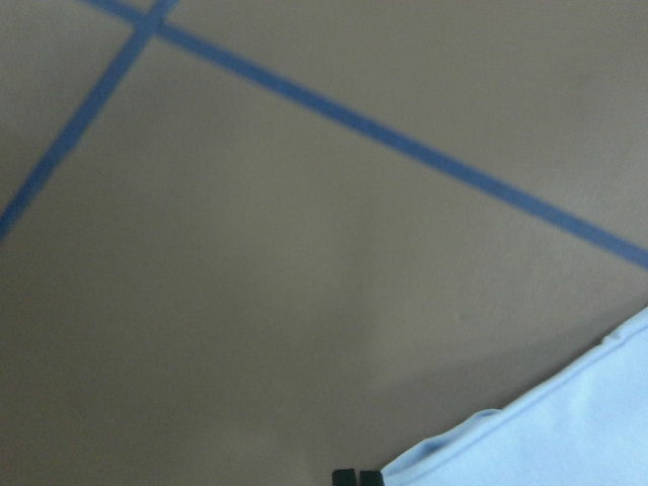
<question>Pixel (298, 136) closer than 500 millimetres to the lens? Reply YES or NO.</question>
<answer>YES</answer>
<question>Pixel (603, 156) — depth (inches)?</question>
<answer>Looks like 9.9 inches.</answer>
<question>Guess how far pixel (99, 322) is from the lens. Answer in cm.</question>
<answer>Roughly 20.0 centimetres.</answer>
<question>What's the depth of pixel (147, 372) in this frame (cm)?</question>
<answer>19.6 centimetres or so.</answer>
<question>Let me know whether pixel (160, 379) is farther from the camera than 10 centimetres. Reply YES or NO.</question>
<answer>YES</answer>
